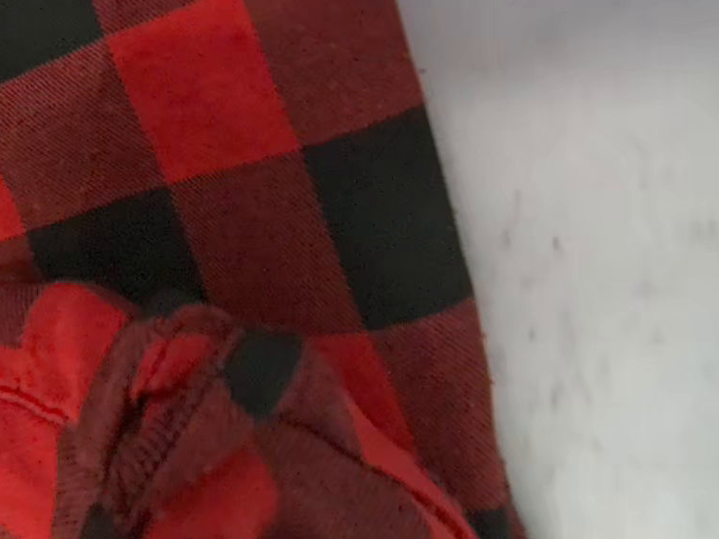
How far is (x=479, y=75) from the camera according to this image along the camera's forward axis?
150mm

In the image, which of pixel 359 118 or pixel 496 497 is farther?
pixel 496 497

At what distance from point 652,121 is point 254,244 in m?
0.080

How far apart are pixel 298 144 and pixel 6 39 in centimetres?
7.7

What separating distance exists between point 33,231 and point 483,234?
10.6 centimetres

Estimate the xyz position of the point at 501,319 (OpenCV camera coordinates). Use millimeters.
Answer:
(28, 9, 163)

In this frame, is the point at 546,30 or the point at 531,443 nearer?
the point at 546,30

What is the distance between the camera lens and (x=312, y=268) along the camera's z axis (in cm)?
14.9

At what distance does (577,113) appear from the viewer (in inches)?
5.87

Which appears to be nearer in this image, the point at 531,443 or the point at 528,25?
the point at 528,25

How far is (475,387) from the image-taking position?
15.9 centimetres

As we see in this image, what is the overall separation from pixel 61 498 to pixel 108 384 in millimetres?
22

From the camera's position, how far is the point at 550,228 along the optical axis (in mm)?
156

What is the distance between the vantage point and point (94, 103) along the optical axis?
0.141 m

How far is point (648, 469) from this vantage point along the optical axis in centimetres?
16.6

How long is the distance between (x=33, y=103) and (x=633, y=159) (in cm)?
12.9

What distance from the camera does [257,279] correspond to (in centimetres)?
14.9

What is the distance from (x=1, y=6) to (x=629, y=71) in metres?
0.137

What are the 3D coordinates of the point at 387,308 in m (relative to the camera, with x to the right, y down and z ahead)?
(0.004, 0.007, 0.151)

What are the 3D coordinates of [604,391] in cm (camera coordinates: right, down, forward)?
(4.6, 2.2, 16.3)

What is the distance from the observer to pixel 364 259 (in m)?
0.149
